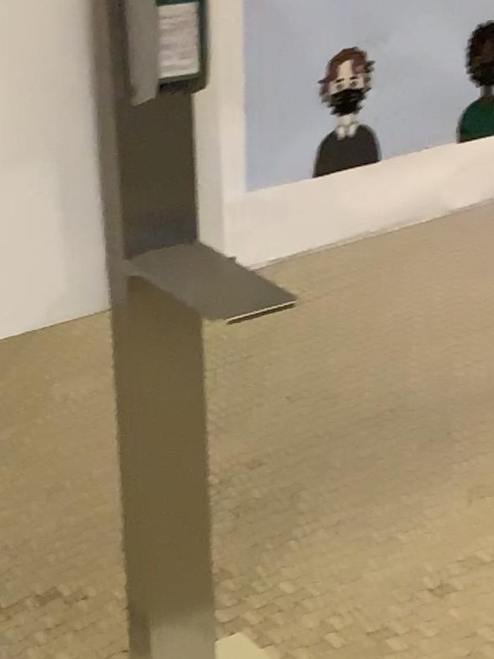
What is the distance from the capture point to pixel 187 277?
6.56 ft

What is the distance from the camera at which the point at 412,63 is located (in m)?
2.26

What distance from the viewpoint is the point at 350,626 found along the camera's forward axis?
2491 millimetres

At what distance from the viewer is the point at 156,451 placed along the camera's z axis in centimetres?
209

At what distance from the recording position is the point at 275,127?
2.12 meters

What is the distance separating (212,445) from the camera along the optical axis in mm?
3241

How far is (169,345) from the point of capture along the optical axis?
2.05 meters

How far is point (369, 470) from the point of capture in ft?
10.1

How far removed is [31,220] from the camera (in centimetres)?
189
